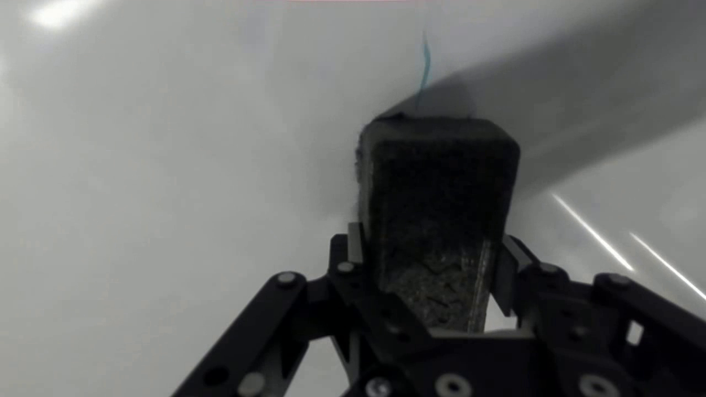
depth reading for the black block-shaped eraser at pixel (442, 182) (cm) ... 12.4
depth of the thin teal stroke at pixel (427, 63) (cm) ... 13.4
lens-to-spot at (369, 136) distance (cm) ... 13.0
the spot at (52, 358) or the spot at (609, 33) in front ... spot at (609, 33)
depth reading for the spot at (289, 112) (cm) ... 13.7
